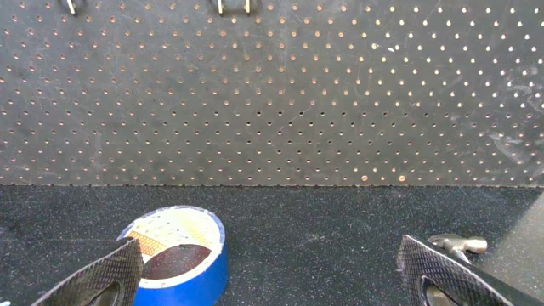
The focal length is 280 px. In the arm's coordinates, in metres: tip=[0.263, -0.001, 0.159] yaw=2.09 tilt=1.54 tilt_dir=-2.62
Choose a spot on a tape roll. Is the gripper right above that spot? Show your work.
Tape roll: at (178, 250)
Spot straight below the gripper: below the image
Offset right in the image: about -0.095 m
Offset up in the image: about 0.127 m
Image right, in the arm's axes = (cos(yaw), sin(yaw)) = (cos(2.09), sin(2.09)) = (-0.496, 0.868)
Image up, in the arm's axes = (-sin(yaw), cos(yaw)) = (-0.868, -0.496)
Move = offset right * image right + offset up * image up = -0.095 * (-0.496, 0.868) + 0.127 * (-0.868, -0.496) = (-0.063, -0.145) m
New position = tip + move = (0.263, -0.001) + (-0.063, -0.145) = (0.200, -0.146) m
Length of the move = sqrt((-0.063)^2 + (-0.145)^2) = 0.158 m
Lined up (within 0.02 m)? 0.158 >= 0.02, so no
